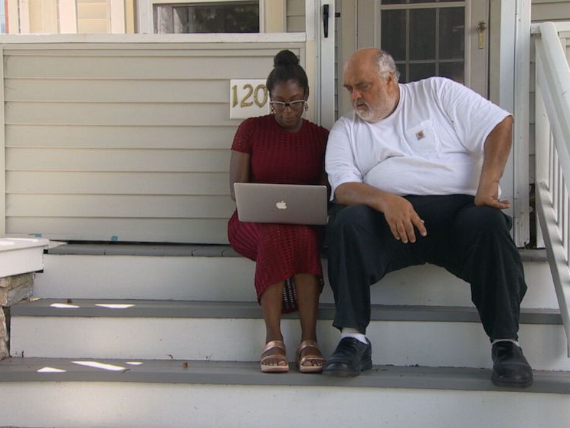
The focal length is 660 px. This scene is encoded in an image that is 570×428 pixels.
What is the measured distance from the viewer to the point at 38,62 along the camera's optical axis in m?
3.04

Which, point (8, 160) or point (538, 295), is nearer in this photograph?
point (538, 295)

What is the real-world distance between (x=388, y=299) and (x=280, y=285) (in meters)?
0.49

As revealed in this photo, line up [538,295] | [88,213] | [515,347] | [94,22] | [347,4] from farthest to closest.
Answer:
[94,22] → [347,4] → [88,213] → [538,295] → [515,347]

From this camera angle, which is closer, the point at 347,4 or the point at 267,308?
the point at 267,308

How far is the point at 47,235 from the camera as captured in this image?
10.1 ft

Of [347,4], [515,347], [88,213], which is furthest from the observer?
[347,4]

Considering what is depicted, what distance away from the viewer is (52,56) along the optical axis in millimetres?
3032

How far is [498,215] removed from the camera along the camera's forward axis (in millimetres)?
2146

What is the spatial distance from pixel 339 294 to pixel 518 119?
3.76 feet

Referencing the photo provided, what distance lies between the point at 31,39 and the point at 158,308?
1.44m

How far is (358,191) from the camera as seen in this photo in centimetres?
231

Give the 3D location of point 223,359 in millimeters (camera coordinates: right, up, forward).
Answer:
(-226, -532, 2426)

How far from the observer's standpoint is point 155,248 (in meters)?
2.91

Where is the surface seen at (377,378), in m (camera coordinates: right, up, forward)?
(0.30, -0.53, 2.14)

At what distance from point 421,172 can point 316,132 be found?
1.71 feet

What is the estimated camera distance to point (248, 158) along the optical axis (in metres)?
2.70

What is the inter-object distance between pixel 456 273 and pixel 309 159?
0.74 metres

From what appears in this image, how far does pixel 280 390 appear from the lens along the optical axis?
2.17 metres

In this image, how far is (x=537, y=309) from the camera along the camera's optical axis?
244 cm

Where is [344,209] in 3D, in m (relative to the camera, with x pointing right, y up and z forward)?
(0.20, 0.02, 2.26)

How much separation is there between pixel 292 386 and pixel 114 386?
614 mm
